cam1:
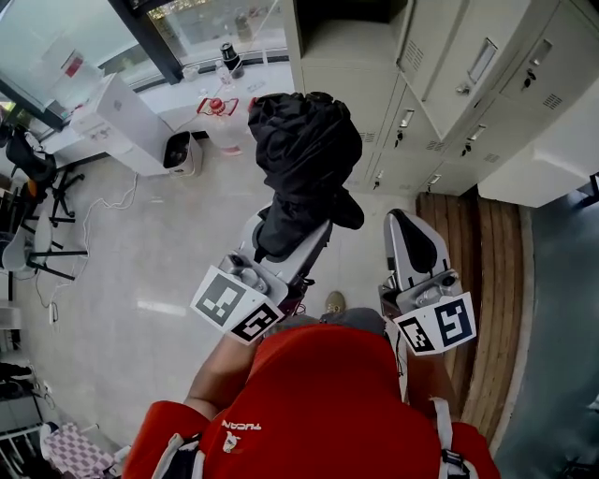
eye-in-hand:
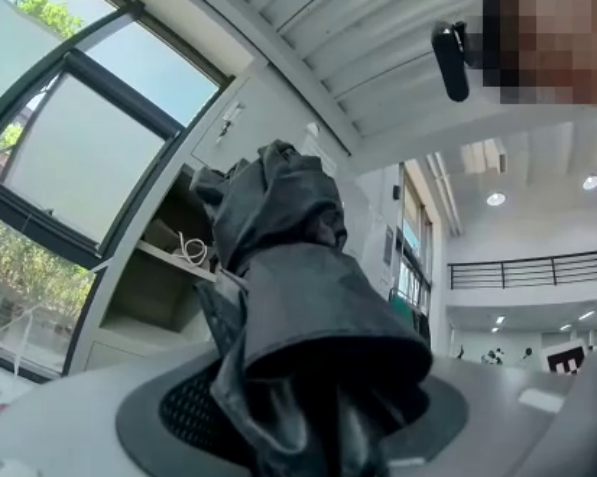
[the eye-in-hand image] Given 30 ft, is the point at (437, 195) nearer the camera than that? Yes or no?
Yes.
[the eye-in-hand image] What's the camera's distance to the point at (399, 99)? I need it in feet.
5.2 ft.
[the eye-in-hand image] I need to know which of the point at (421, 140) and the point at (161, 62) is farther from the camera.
The point at (421, 140).
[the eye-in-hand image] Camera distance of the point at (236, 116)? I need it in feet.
2.0 ft.
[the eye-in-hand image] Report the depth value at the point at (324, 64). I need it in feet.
4.9 ft.
